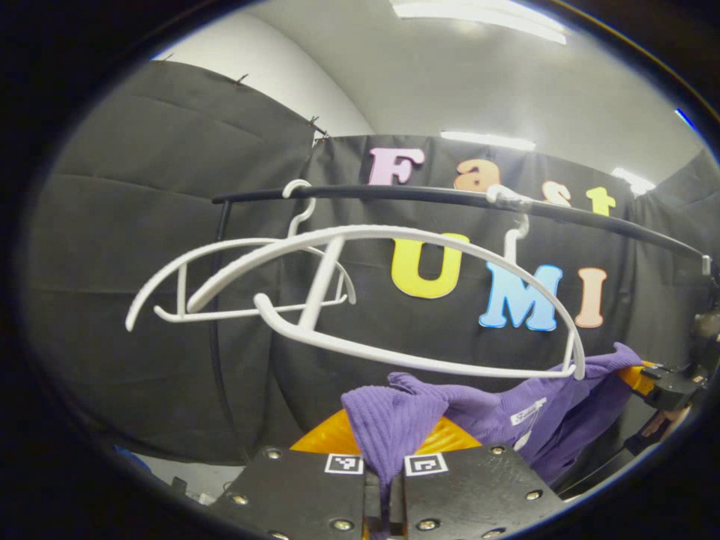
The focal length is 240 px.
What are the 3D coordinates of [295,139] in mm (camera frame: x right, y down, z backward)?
(-372, -818, -1116)

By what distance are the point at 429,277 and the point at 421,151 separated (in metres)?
0.74

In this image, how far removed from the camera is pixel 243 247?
2.993ft

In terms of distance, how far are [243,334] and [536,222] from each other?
4.448 ft

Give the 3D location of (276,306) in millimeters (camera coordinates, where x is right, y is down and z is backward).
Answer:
(-386, 187, -1043)

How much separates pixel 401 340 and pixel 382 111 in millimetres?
2905

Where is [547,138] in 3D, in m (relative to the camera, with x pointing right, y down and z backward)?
(2.124, -1.779, -1.714)

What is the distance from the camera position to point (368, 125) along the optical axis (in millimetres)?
2461

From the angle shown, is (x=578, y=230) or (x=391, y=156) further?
(x=391, y=156)

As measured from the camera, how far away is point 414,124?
8.199 ft

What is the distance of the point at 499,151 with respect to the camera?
927 mm

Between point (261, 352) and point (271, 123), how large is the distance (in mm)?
1286

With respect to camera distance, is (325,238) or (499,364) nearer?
(325,238)

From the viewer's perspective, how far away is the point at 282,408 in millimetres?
991

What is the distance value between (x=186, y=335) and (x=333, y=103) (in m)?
2.32

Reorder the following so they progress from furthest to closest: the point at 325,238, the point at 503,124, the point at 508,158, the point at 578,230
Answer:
the point at 503,124
the point at 508,158
the point at 578,230
the point at 325,238

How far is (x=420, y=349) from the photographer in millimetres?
905

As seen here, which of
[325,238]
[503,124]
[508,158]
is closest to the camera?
[325,238]

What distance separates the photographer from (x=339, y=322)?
39.72 inches

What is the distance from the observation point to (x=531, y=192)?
83.6cm

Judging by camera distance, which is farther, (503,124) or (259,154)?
(503,124)

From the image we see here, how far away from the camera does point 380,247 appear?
40.21 inches

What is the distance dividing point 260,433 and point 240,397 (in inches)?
11.86
